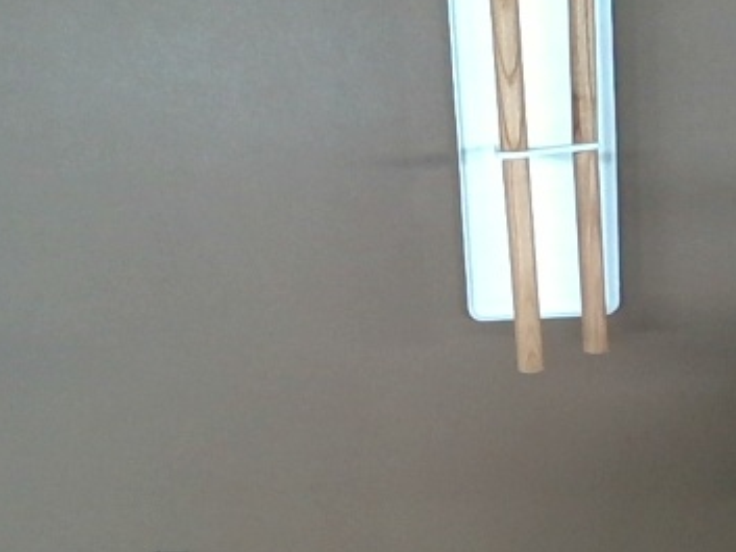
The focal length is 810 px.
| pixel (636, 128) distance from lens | 53.0 centimetres. |
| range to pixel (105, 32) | 58.1 centimetres. |
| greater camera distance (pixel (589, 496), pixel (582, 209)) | Pixel (589, 496). |
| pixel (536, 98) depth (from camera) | 51.9 centimetres. |
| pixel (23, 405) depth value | 64.6 centimetres. |
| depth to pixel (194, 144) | 58.6 centimetres. |
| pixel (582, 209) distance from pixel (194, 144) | 27.9 centimetres. |
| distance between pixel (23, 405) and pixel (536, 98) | 44.3 centimetres. |
